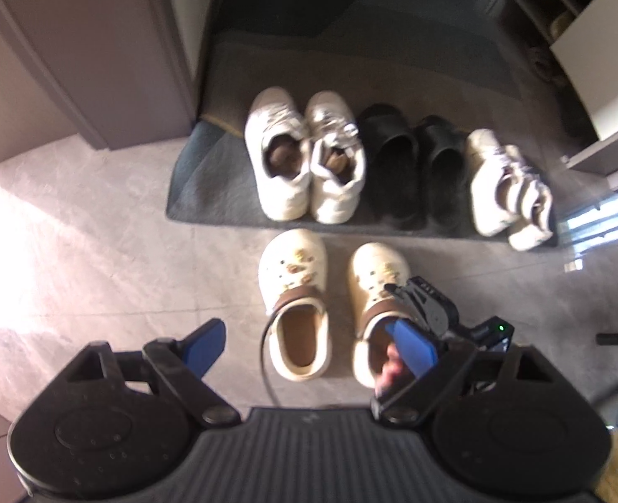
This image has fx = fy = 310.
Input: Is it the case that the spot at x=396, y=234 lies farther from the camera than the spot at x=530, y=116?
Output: No.
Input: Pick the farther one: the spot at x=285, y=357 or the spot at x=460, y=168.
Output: The spot at x=460, y=168.
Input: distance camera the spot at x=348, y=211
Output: 0.566 m.
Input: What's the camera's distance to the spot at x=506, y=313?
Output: 0.597 m.
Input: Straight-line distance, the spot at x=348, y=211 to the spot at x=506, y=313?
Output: 0.436 m.
